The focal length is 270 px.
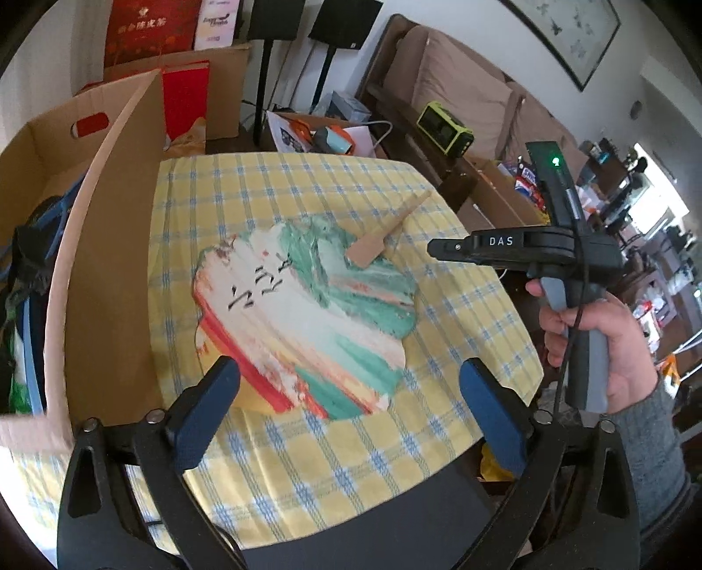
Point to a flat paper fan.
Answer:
(302,315)

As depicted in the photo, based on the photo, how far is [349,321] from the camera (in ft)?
0.730

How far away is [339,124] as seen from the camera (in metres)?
0.745

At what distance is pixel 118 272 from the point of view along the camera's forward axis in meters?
0.119

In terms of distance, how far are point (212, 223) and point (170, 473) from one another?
23.8 centimetres

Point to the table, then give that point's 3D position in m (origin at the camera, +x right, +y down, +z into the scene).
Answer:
(306, 460), at (-0.028, 0.120, 0.151)

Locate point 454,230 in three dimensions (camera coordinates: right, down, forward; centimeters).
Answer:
(14.6, -7.1, 35.1)

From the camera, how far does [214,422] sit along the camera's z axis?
79 mm

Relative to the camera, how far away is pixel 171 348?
0.163 metres

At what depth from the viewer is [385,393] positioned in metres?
0.196

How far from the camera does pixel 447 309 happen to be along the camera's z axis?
26.9 centimetres

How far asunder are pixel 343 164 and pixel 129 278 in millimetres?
310

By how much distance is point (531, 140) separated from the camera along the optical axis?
1.043 metres

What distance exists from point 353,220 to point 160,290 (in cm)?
21.2

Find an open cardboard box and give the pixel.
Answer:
[109,271]

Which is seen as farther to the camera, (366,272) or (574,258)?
(366,272)

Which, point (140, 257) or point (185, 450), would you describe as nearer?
point (185, 450)

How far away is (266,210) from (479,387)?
0.252 m

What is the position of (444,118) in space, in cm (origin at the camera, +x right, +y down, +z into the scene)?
(23.2, -39.8, 54.1)

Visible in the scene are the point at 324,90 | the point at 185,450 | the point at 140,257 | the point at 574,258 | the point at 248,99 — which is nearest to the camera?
the point at 185,450
